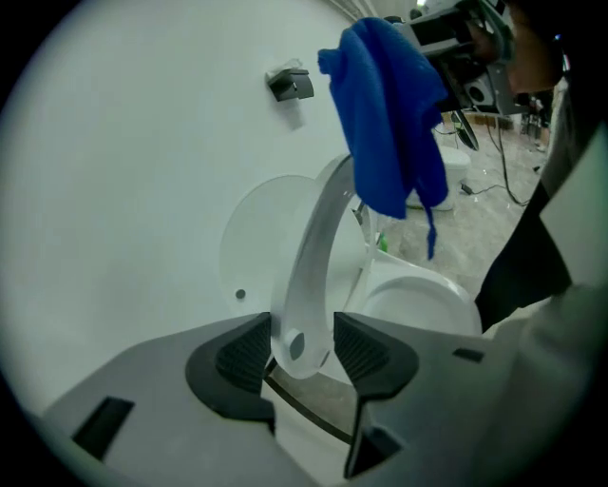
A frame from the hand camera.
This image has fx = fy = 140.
The 3D distance between point x=323, y=149 and point x=238, y=164 comes to 484 millimeters.
The vector from point x=191, y=176 to point x=198, y=179 has a length of 20 millimeters.
The depth of point x=238, y=164 exceeds that of point x=198, y=179 by 75 millimeters.
Point x=231, y=129 and point x=180, y=185 sit about 232 millimeters from each other.
Comparing how far point x=231, y=129 and point x=323, y=149 are from the camera, the nearer is point x=231, y=129.
